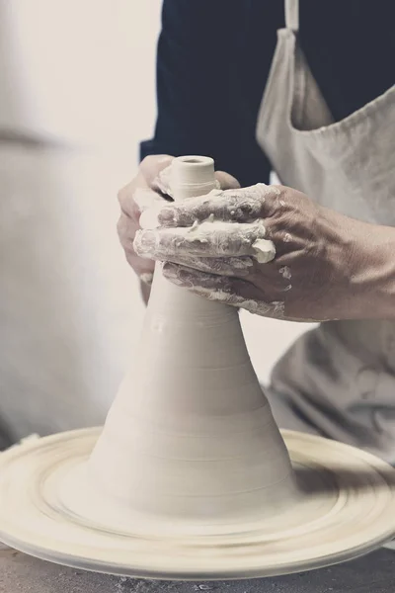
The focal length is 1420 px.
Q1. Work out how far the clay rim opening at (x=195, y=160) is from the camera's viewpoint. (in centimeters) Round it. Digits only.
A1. 111

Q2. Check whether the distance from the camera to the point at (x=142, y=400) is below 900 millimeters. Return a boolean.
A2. False

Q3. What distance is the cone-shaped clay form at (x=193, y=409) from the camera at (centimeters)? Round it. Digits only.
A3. 109

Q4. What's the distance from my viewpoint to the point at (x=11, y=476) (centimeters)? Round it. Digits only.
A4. 115

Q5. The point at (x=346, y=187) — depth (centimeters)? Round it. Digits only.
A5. 139

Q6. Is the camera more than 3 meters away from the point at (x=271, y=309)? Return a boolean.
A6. False

